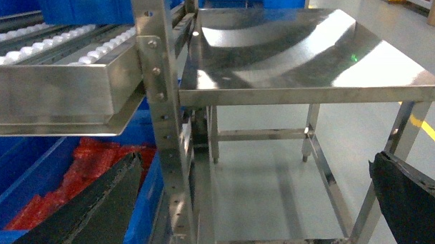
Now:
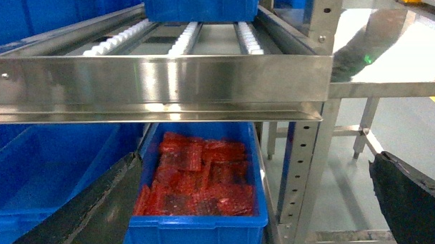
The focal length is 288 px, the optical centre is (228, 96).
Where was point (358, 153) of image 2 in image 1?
[307, 156]
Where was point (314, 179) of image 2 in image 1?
[203, 189]
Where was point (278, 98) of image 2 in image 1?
[58, 112]
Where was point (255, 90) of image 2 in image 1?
[29, 103]
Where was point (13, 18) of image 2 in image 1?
out of view
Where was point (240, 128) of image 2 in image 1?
hidden
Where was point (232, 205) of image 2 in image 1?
hidden
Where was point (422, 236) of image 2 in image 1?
on the gripper
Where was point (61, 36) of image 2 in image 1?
out of view
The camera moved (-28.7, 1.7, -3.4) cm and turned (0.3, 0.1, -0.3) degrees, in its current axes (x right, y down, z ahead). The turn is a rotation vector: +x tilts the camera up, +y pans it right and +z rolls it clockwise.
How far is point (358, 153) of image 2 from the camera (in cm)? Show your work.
Same point in image 1: (307, 156)
Lens distortion: small
Corrected for the turn = (307, 156) rotated by (-0.3, -0.1, 0.3) degrees = (306, 158)
Parallax in x = 306 − 358 = -52 px
Pixels from centre = 306 − 228 = 78 px
Depth = (focal length × move right − pixels from centre × move ahead) ÷ parallax = (288 × (-28.7) − 78 × (-3.4)) ÷ (-52) = (-8265.6 − (-265.2)) ÷ (-52) = -8000.4 ÷ (-52) = 153.9 cm
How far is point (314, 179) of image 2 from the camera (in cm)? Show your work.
Same point in image 1: (203, 189)
Lens distortion: small
Corrected for the turn = (203, 189) rotated by (-0.3, -0.1, 0.3) degrees = (202, 191)
Parallax in x = 202 − 314 = -112 px
Pixels from centre = 202 − 228 = -26 px
Depth = (focal length × move right − pixels from centre × move ahead) ÷ parallax = (288 × (-28.7) − (-26) × (-3.4)) ÷ (-112) = (-8265.6 − 88.4) ÷ (-112) = -8354 ÷ (-112) = 74.6 cm
